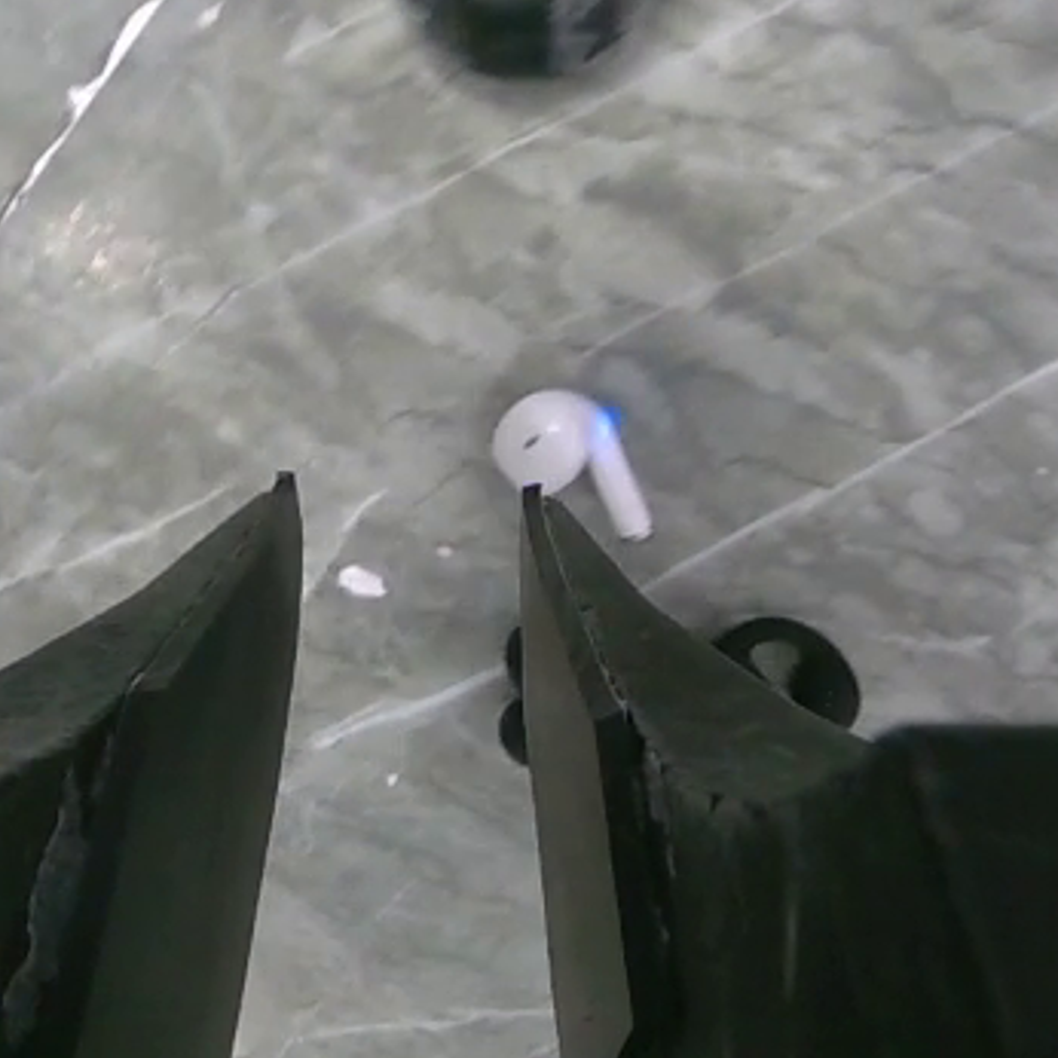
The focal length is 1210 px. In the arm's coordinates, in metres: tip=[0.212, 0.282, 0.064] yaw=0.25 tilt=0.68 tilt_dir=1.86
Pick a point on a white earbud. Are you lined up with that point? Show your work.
White earbud: at (558, 435)
Where the gripper would land if lowered straight down: (429, 422)
Gap right in the image ~ 0.021 m
Gap up in the image ~ -0.001 m
Image right, in the arm's axes = (cos(yaw), sin(yaw)) = (cos(0.25), sin(0.25)) = (0.969, 0.247)
Image up, in the arm's axes = (-sin(yaw), cos(yaw)) = (-0.247, 0.969)
Move = gap right * image right + gap up * image up = 0.021 * (0.969, 0.247) + (-0.001) * (-0.247, 0.969) = (0.021, 0.004) m
New position = tip + move = (0.212, 0.282) + (0.021, 0.004) = (0.233, 0.286) m
Length of the move = sqrt(0.021**2 + 0.004**2) = 0.021 m
Lined up (within 0.02 m)? 0.021 >= 0.02, so no
